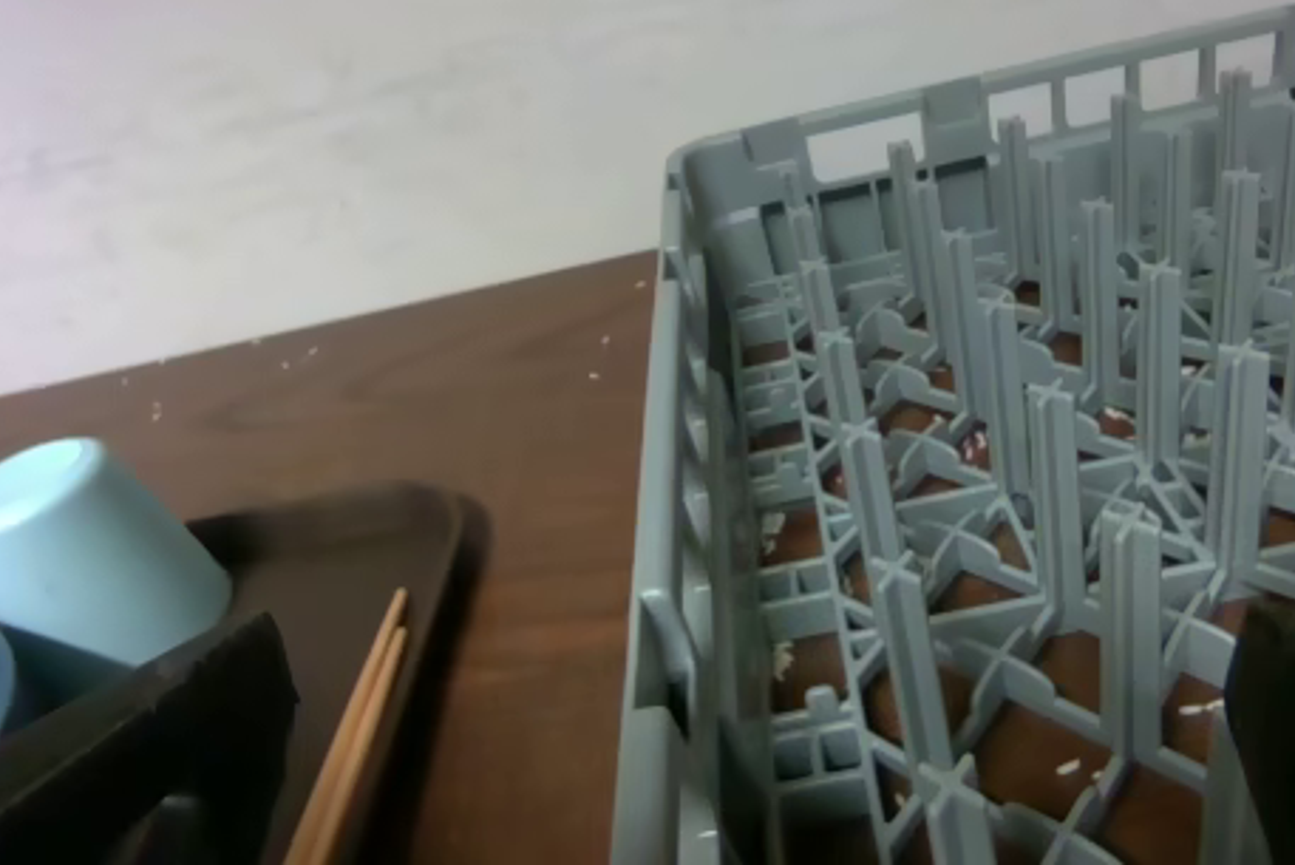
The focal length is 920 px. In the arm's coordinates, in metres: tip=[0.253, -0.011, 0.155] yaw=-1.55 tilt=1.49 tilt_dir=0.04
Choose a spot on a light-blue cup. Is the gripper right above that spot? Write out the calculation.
Light-blue cup: pixel (100, 585)
Where the gripper would land: below the picture
Gap right in the picture ≈ -0.282 m
Gap up in the picture ≈ 0.185 m
Picture right, in the arm's axes = (cos(yaw), sin(yaw)) = (cos(-1.55), sin(-1.55)) = (0.021, -1.000)
Picture up, in the arm's axes = (-sin(yaw), cos(yaw)) = (1.000, 0.021)
Move = gap right · picture right + gap up · picture up = -0.282 · (0.021, -1.000) + 0.185 · (1.000, 0.021) = (0.179, 0.286) m
New position = tip + move = (0.253, -0.011) + (0.179, 0.286) = (0.432, 0.275) m
Distance to move = √(0.179² + 0.286²) = 0.337 m
Lined up (within 0.02 m)? 0.337 ≥ 0.02, so no
